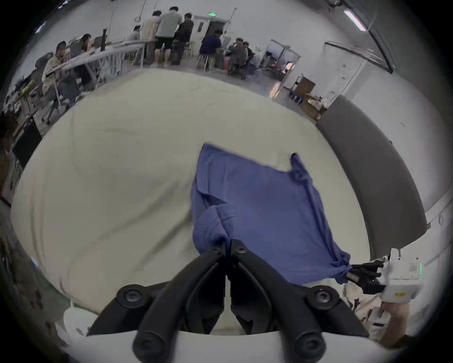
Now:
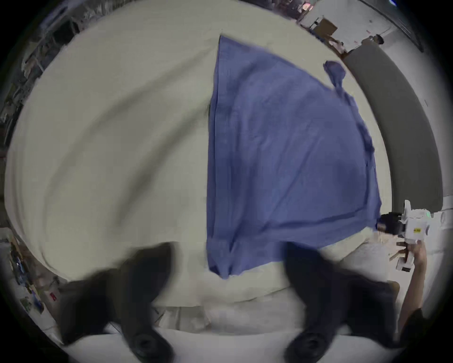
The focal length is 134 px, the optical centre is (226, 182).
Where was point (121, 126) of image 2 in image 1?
[123, 226]
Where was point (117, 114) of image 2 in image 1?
[120, 217]
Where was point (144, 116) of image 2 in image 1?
[136, 224]
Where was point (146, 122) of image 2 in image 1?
[137, 228]
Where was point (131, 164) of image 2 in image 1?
[130, 251]
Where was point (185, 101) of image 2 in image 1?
[159, 217]
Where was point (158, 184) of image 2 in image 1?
[144, 264]
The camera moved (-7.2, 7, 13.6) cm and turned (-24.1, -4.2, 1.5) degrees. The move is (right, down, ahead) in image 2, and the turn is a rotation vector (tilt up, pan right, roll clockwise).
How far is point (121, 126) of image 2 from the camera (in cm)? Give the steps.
Match in image 1: (123, 226)
Lens distortion: too large to triangulate
Depth by eye ≈ 12.7 cm
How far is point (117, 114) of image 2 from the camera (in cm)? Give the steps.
Match in image 1: (120, 217)
Lens distortion: too large to triangulate
Depth by eye ≈ 12.6 cm
